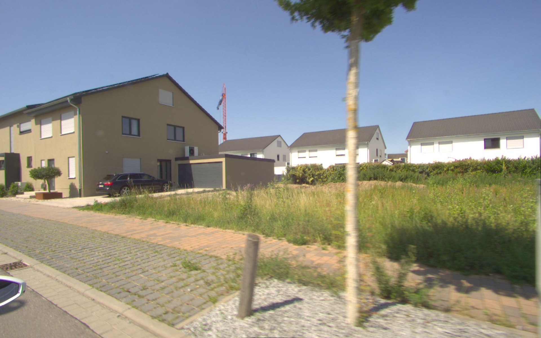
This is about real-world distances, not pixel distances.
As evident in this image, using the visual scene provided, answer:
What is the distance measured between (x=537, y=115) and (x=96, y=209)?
47.4 m

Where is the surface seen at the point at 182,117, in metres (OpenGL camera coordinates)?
(-7.83, 4.83, -24.48)

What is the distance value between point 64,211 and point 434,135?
1632 inches

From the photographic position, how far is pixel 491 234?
4.83 meters

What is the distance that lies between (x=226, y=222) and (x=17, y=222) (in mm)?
7161

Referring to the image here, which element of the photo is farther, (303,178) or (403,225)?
(303,178)

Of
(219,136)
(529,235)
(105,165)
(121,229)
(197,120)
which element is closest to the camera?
(529,235)

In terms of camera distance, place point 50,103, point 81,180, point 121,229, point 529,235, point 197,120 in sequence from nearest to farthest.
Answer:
point 529,235, point 121,229, point 81,180, point 50,103, point 197,120

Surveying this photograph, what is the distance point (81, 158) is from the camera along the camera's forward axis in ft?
57.8

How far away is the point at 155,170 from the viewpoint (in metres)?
22.0

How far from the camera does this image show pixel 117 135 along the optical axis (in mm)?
19446

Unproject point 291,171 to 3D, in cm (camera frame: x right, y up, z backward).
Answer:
(268, 38, -3531)

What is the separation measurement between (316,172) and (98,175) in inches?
909

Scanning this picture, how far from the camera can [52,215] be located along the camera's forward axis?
1039 centimetres

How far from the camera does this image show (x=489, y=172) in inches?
968

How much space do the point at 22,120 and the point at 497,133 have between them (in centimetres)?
4878

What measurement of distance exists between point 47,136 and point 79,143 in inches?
188

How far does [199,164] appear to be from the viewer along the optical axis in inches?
881

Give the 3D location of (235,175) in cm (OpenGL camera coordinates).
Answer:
(-277, -14, -2189)

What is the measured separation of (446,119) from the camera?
4210cm

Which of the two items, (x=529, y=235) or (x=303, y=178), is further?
(x=303, y=178)

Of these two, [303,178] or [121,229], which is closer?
[121,229]

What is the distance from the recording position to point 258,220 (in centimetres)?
725
